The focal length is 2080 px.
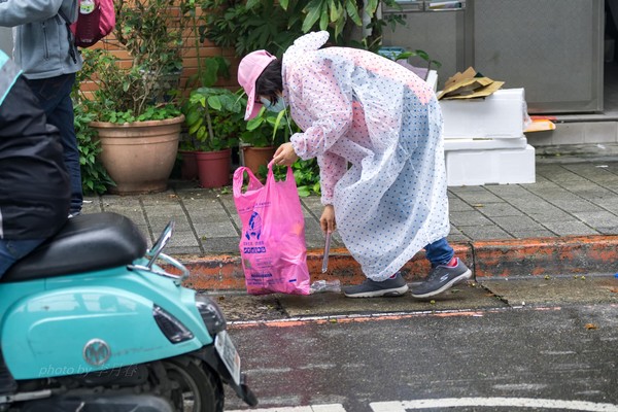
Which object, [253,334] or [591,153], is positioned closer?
[253,334]

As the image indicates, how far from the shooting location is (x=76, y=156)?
12341 millimetres

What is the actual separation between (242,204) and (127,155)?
14.2ft

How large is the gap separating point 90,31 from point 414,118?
7.04ft

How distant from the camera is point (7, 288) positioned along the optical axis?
687 centimetres

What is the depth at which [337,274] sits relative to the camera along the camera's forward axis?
12500 mm

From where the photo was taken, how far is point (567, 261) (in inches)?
500

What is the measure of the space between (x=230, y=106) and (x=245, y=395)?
8.40 metres

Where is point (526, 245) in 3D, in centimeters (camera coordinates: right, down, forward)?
(133, 24, 1267)

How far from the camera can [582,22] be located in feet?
60.6

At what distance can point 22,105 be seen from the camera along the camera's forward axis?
6.83m

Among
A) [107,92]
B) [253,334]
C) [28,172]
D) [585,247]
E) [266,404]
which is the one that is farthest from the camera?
[107,92]

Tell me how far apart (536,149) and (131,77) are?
414 cm

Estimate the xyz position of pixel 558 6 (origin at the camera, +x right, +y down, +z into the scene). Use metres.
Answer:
(2.22, -1.77, 18.44)

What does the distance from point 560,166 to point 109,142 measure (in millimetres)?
4008

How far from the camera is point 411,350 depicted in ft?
32.5

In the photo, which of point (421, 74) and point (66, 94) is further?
point (421, 74)

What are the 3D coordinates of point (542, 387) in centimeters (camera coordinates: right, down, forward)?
(100, 78, 886)

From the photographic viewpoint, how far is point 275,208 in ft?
36.2

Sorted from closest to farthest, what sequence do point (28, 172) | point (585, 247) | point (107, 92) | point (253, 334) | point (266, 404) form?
point (28, 172) → point (266, 404) → point (253, 334) → point (585, 247) → point (107, 92)

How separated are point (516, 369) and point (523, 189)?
639cm

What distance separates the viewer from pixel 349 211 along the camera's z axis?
1110 cm
